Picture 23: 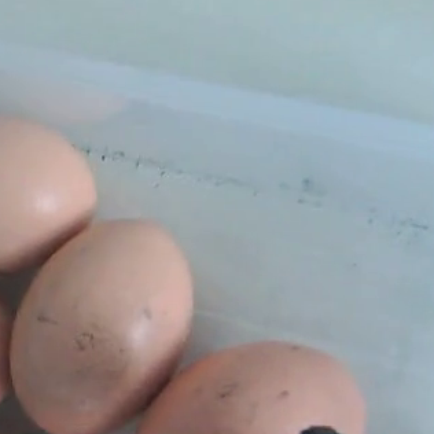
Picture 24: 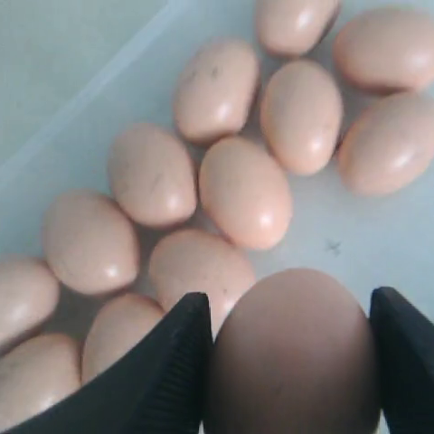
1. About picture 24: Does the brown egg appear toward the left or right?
Right
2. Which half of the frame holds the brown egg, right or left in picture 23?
Left
